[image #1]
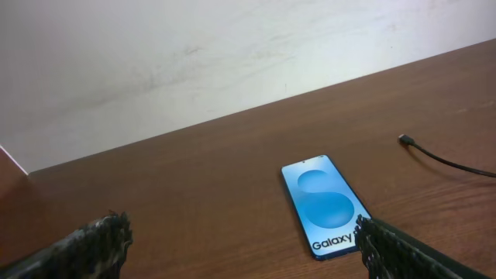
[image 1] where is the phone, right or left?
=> Right.
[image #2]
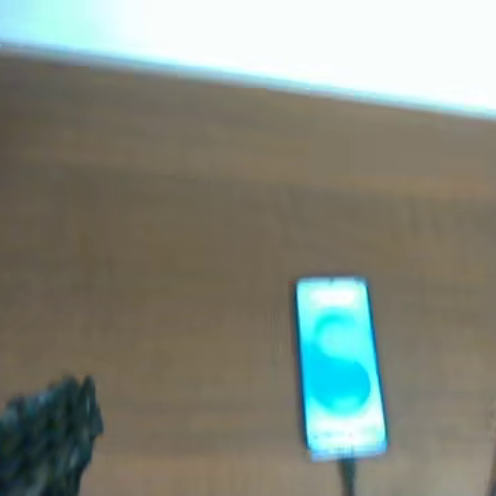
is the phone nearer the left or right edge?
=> Right.
